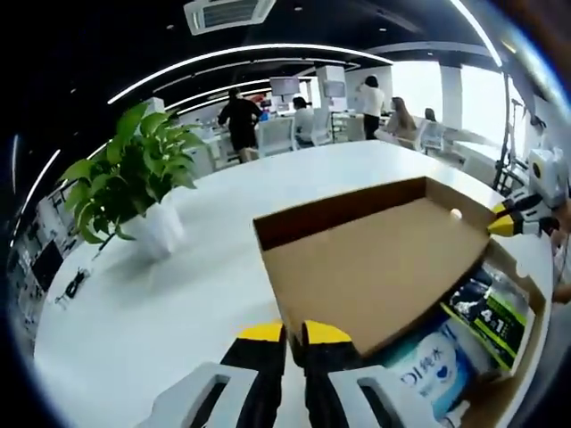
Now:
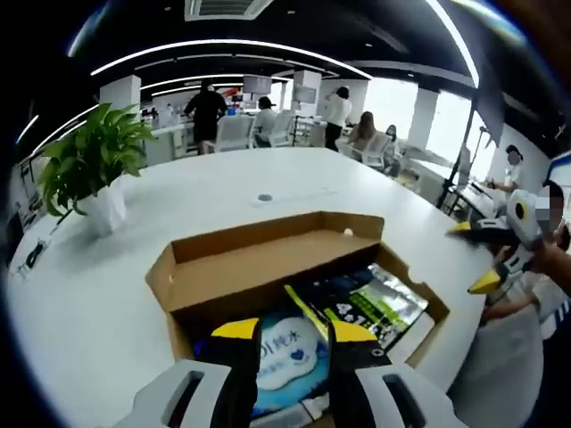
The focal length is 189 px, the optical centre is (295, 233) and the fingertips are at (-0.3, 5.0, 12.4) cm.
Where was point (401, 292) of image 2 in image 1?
[513, 289]
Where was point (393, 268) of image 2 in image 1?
[503, 265]
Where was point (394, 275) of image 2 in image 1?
[502, 271]
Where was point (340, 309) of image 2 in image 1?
[485, 317]
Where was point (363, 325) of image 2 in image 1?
[504, 329]
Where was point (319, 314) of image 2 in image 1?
[473, 326]
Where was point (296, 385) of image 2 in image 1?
[442, 402]
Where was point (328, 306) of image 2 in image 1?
[476, 315]
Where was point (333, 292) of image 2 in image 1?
[474, 300]
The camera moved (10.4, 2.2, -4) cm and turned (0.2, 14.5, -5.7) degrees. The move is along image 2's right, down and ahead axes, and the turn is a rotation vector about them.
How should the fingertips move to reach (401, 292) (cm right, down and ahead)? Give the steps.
In image 1: (513, 289)
Lens distortion: too large to triangulate
Depth by eye ≈ 21.8 cm
Right of the camera ≈ 14.4 cm
Down from the camera ≈ 8.1 cm
Offset = (right, down, depth) - fingertips = (14.4, 8.1, 21.8) - (-0.3, 5.0, 12.4) = (14.7, 3.1, 9.4) cm
Would closing now pinch that exact spot? no
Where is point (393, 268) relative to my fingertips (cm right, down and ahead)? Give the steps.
In image 1: (503, 265)
Lens distortion: too large to triangulate
Depth by eye ≈ 24.9 cm
Right of the camera ≈ 14.6 cm
Down from the camera ≈ 5.2 cm
Offset = (right, down, depth) - fingertips = (14.6, 5.2, 24.9) - (-0.3, 5.0, 12.4) = (14.9, 0.2, 12.5) cm
Would closing now pinch that exact spot? no
